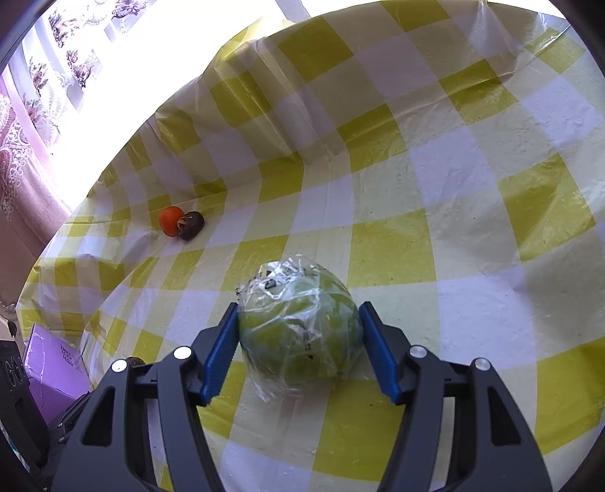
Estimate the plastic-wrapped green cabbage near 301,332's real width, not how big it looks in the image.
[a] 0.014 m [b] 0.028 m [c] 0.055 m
c
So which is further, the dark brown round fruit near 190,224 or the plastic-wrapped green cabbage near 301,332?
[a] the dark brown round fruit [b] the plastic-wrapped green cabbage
a
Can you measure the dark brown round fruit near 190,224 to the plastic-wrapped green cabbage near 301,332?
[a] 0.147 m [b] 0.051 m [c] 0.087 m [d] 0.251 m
d
